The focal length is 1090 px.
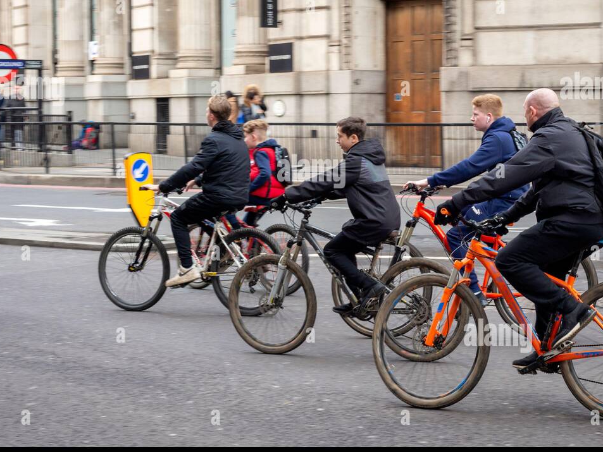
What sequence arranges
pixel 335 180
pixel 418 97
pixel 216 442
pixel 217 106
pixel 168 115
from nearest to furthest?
pixel 216 442, pixel 335 180, pixel 217 106, pixel 418 97, pixel 168 115

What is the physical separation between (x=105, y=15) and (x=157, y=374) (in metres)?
25.5

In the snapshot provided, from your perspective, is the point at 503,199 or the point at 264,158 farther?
the point at 264,158

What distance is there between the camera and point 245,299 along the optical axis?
7.65 meters

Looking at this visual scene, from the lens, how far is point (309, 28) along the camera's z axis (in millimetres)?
24153

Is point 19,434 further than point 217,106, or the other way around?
point 217,106

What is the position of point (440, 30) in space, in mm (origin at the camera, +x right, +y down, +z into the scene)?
(2982, -4201, 23132)

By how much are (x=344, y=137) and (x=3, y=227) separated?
830cm

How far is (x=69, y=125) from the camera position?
76.5 ft

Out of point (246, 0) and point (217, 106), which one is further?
point (246, 0)

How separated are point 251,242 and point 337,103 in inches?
600

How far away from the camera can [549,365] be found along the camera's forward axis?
602cm

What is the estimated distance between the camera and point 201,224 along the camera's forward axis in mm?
9127

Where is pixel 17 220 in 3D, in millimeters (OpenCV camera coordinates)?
(-4084, -83, 15641)

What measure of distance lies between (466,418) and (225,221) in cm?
371

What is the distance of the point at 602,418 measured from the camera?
5.91m

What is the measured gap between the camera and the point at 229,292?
25.4 feet

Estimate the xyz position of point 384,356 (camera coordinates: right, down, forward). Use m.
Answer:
(0.48, 0.76, 6.32)

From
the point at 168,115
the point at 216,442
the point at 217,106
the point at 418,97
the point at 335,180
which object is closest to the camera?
the point at 216,442

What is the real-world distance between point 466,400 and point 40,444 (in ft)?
7.98

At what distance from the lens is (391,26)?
23.9 m

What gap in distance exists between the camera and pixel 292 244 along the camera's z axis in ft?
25.3

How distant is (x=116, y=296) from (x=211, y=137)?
1638 mm
